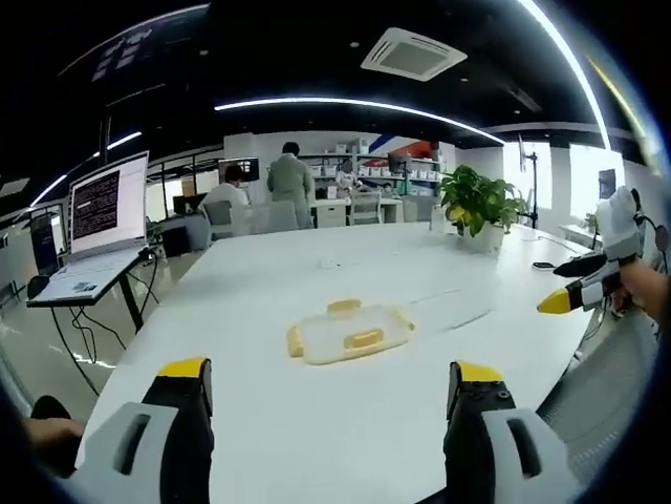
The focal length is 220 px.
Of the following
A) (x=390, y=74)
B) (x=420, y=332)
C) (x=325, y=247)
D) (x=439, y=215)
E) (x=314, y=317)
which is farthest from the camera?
(x=390, y=74)

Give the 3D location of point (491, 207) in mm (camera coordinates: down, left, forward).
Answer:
(-191, -578, 630)

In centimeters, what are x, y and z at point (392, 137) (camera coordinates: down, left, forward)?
(-368.3, -184.6, 572.7)

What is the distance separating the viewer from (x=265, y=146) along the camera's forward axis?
5311 millimetres

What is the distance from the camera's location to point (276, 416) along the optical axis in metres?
0.201

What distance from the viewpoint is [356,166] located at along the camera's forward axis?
5.903m

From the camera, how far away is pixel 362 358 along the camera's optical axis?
0.969 feet

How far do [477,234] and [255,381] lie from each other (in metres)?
0.844

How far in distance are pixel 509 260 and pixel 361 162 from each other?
6083 mm

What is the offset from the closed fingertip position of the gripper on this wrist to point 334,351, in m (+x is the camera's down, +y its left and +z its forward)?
(0.081, -0.008, 0.179)

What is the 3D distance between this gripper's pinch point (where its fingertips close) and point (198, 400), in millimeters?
79

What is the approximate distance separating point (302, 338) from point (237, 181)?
2506 millimetres

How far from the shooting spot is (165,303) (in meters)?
0.443

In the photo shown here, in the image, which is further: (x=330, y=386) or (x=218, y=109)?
(x=218, y=109)

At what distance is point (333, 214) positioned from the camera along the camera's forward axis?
125.77 inches

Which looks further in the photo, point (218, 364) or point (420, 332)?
point (420, 332)

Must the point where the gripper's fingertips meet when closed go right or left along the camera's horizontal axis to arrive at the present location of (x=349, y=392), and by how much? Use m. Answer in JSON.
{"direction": "right", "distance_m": 0.025}

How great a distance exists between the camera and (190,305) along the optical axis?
44.5cm

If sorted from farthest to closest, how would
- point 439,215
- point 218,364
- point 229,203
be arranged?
1. point 229,203
2. point 439,215
3. point 218,364

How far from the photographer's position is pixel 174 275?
102.52 inches

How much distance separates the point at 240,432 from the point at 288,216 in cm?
145.2

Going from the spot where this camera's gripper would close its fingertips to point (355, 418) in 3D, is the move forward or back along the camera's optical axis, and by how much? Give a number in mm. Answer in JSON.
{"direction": "forward", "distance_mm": 74}

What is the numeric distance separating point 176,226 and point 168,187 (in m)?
1.867

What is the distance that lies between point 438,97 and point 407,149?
8.910 ft

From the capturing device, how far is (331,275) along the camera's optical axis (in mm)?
587

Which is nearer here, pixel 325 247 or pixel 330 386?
pixel 330 386

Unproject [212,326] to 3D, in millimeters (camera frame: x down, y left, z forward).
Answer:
(126, 229, 371)
